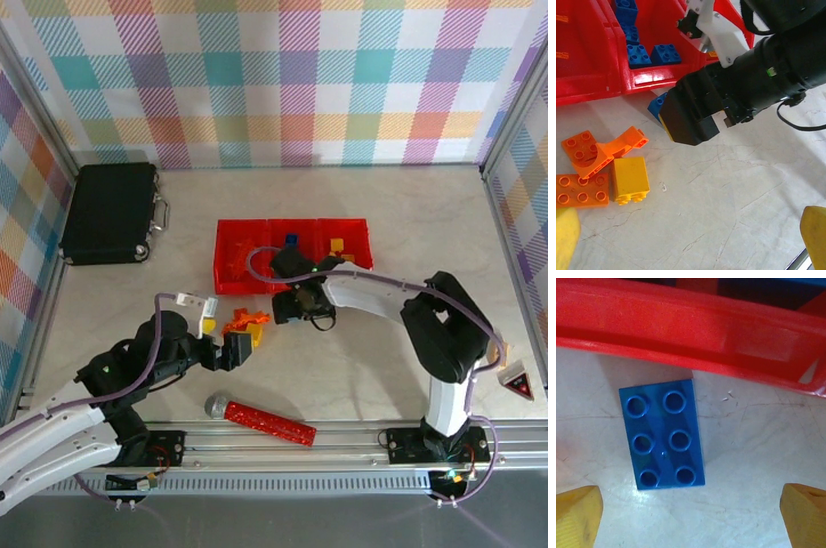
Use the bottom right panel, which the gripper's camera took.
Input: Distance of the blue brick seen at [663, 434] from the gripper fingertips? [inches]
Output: 1.1 inches
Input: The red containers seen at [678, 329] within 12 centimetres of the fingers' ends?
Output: yep
